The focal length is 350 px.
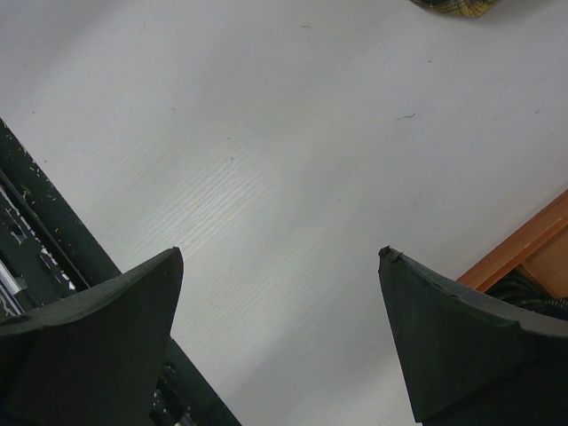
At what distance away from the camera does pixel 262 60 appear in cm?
34.9

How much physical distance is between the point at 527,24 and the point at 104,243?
1.500 feet

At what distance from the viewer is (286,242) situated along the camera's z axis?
0.325 metres

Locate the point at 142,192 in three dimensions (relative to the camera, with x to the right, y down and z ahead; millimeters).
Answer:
(-144, -22, 353)

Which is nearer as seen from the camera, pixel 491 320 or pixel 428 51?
pixel 491 320

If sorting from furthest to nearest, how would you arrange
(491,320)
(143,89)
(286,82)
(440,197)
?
(143,89) → (286,82) → (440,197) → (491,320)

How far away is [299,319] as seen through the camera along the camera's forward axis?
316 millimetres

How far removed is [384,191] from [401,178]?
0.019 metres

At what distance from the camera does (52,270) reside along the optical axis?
35.6 centimetres

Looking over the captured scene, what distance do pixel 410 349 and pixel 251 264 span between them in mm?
226

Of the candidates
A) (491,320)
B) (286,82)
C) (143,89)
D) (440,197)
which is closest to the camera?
(491,320)

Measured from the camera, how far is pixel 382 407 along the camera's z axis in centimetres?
29.8

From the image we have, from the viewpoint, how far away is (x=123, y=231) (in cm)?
35.1

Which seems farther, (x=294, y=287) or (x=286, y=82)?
(x=286, y=82)

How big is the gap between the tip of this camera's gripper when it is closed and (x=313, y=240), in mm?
175

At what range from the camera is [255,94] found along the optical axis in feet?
1.136

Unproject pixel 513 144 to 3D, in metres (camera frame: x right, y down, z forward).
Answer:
(0.204, -0.062, 0.306)

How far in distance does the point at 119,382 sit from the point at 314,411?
26.0 centimetres

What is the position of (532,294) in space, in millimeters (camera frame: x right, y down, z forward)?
(179, 58, 247)

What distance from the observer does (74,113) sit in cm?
37.5

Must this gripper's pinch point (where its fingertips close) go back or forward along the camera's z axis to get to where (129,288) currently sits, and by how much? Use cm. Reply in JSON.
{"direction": "back", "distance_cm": 5.2}

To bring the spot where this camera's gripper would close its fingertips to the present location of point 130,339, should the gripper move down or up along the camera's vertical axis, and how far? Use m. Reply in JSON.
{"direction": "down", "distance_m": 0.019}

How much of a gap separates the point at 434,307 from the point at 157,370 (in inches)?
3.69

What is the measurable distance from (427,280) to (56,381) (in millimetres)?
96

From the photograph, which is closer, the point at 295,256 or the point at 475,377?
the point at 475,377

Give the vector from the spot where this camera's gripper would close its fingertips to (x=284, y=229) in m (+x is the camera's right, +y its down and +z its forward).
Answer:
(0.002, -0.002, 0.178)

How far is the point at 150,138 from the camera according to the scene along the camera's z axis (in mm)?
358
